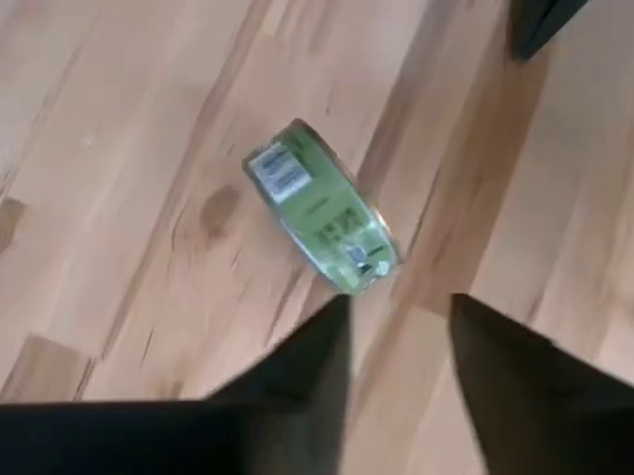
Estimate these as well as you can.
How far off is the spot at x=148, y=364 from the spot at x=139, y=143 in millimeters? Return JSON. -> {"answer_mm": 125}
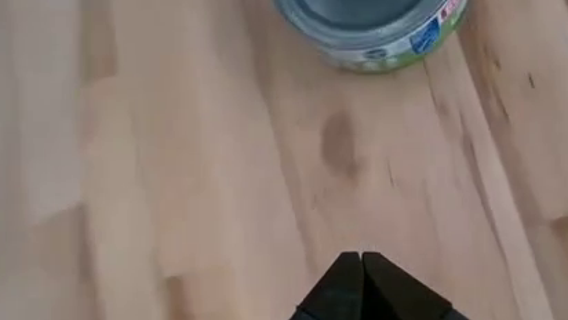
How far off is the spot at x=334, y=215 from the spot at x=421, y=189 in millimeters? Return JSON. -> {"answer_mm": 41}
